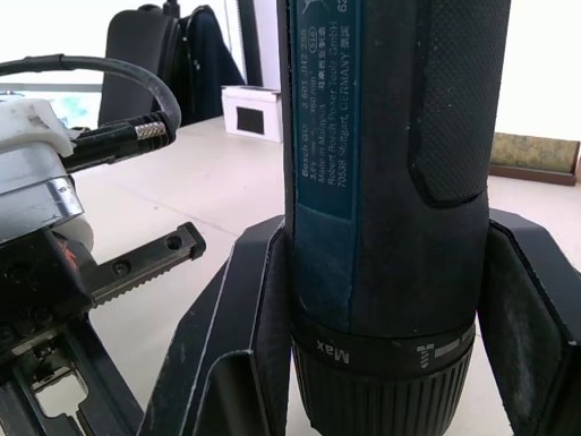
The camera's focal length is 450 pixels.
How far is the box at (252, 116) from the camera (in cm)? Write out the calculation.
Actual size ≈ 7.8 cm
Edges: (252, 86), (252, 136)
Size in the image = 136 - 86 = 50 px
Distance from the camera = focal length × actual size / size in the image = 450 × 7.8 / 50 = 70.2 cm
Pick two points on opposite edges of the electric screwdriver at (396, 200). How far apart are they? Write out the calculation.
Actual size ≈ 3.4 cm
Edges: (287, 200), (487, 200)
Size in the image = 487 - 287 = 200 px
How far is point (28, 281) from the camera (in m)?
0.118
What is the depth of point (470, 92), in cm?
6.5
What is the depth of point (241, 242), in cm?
8.0
